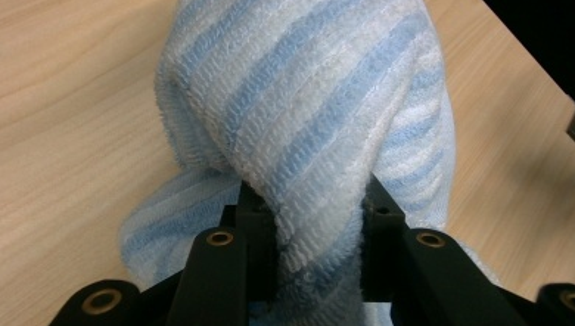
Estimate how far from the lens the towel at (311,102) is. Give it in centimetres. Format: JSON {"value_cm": 8.5}
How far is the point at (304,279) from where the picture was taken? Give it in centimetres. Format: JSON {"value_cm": 8.0}
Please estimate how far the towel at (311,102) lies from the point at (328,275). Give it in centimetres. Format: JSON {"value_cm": 4.4}
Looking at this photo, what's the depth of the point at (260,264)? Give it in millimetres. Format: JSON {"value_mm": 81}
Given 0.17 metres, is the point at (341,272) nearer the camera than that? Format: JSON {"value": true}
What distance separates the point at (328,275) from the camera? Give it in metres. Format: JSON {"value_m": 0.080}
